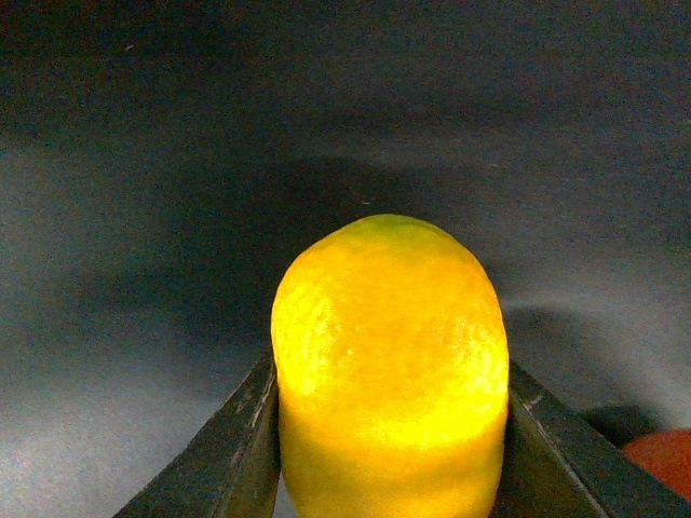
Prompt: How far off is the yellow lemon located at (389, 366) from whoever took this picture?
Response: Around 0.074 m.

Prompt: Please report the distance between the lens and the spot at pixel (379, 66).
Response: Around 0.138 m.

Prompt: Distance, the yellow lemon located at (389, 366) to the shelf located at (324, 131)?
Response: Around 0.088 m.

Prompt: Determine the distance from the spot at pixel (379, 66) to the spot at pixel (573, 67).
Response: Around 0.065 m.

Prompt: Tell me how far into the scene the spot at pixel (227, 149) sits, measured from the camera.
Response: Around 0.134 m.

Prompt: Judging from the image, how far is the spot at pixel (472, 243) from the spot at pixel (185, 327)?
Response: Around 0.096 m.

Prompt: Would you say the shelf located at (324, 131) sits under 0.08 m away from the camera? (yes/no)
Response: No.

